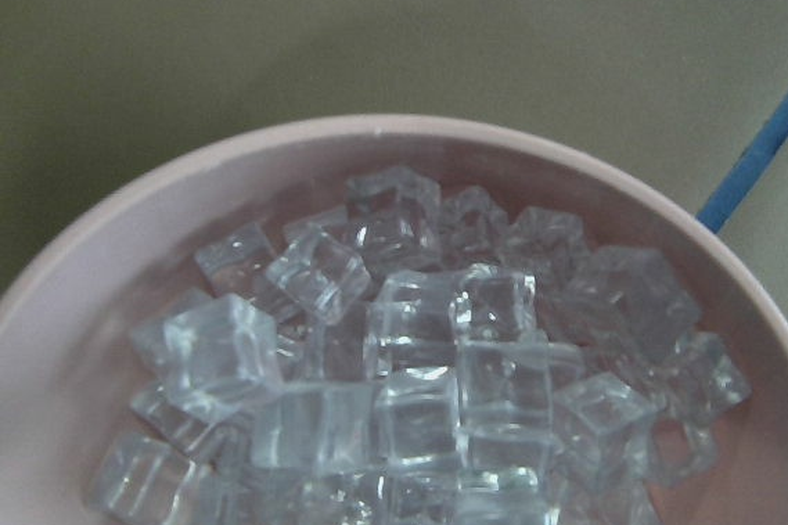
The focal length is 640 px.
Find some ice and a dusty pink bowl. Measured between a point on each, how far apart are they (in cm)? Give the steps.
Ice: pixel (223, 371), depth ≈ 15.8 cm
Dusty pink bowl: pixel (767, 504), depth ≈ 16.2 cm
Difference in the image plane ≈ 14.1 cm
Depth difference = 16.2 - 15.8 = 0.4 cm
Distance = sqrt(difference in the image plane^2 + depth difference^2) = sqrt(14.1^2 + 0.4^2) = 14.1 cm
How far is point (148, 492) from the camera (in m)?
0.187
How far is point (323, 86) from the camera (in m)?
0.216
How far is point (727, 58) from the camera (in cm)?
22.0
